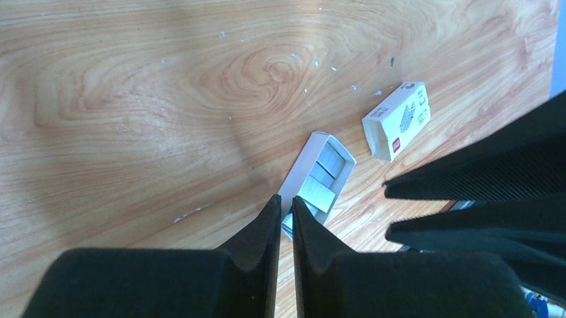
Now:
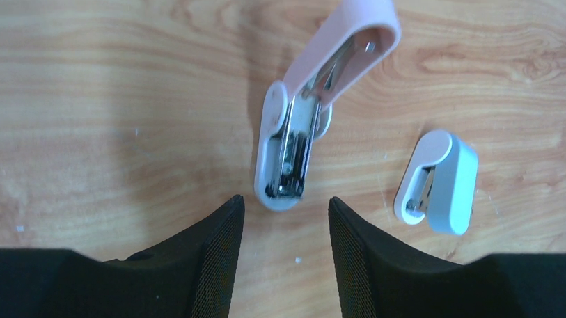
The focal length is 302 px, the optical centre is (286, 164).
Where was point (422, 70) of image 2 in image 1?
out of view
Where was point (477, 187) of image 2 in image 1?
out of view
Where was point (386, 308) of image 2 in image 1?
on the gripper
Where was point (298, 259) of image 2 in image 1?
out of view
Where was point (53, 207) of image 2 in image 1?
out of view
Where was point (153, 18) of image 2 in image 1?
out of view
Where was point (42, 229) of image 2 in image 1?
out of view
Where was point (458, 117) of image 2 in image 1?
out of view
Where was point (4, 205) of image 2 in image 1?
out of view
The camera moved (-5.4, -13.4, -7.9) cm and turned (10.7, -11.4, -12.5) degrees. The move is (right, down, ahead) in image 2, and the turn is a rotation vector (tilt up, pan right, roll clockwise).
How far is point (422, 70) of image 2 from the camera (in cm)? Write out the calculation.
Match in image 1: out of view, so can't triangulate
Estimated depth ≈ 20.6 cm
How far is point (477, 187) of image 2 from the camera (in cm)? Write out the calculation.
Match in image 1: out of view, so can't triangulate
Estimated depth ≈ 25.2 cm
